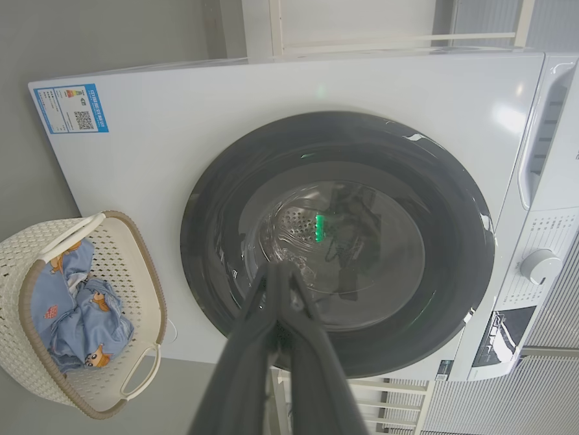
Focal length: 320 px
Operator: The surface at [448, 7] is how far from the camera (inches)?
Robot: 41 inches
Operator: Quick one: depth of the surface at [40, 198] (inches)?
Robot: 20 inches
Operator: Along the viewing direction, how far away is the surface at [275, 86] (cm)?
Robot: 40 centimetres
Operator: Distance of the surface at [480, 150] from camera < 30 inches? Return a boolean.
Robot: true
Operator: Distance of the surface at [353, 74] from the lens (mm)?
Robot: 383 millimetres
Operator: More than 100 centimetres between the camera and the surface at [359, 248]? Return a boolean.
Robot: false
